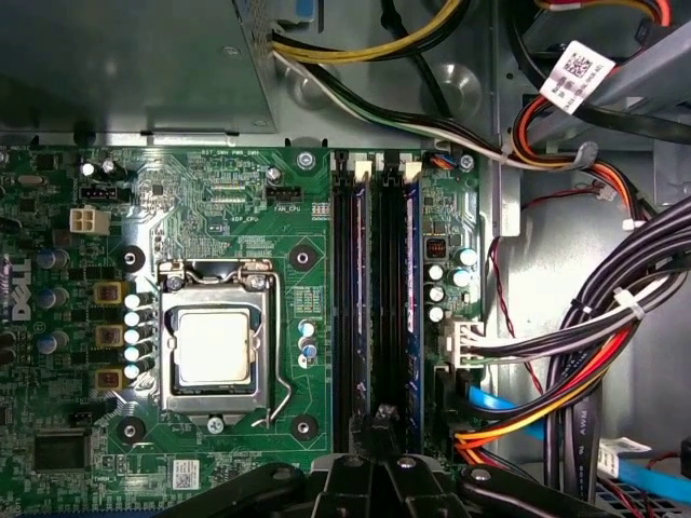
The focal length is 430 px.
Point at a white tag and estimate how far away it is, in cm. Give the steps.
Pixel: (577, 72)
Opposite edges: (556, 62), (594, 91)
Apparent size = √((594 − 556)² + (91 − 62)²) = 48 px
True size ≈ 1.4 cm
Depth = focal length × true size ÷ apparent size = 430 × 1.4 ÷ 48 = 12.5 cm
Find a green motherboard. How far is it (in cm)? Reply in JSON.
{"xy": [216, 195], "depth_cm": 18.9}
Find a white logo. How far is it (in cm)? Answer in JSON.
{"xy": [17, 289], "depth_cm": 18.3}
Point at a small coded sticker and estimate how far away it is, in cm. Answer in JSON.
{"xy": [186, 473], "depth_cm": 18.5}
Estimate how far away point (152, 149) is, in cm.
18.7
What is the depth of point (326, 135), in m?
0.201
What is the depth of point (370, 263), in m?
0.187
